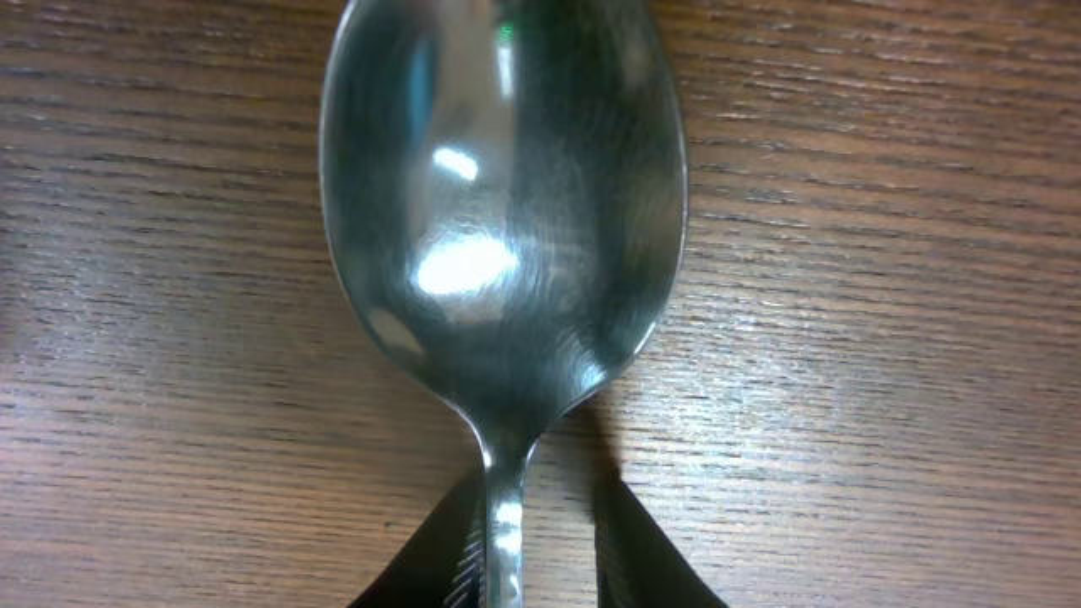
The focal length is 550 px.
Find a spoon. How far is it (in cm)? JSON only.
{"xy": [504, 157], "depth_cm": 7.1}
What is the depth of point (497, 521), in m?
0.094
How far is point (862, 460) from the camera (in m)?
0.093
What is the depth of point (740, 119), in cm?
6.9
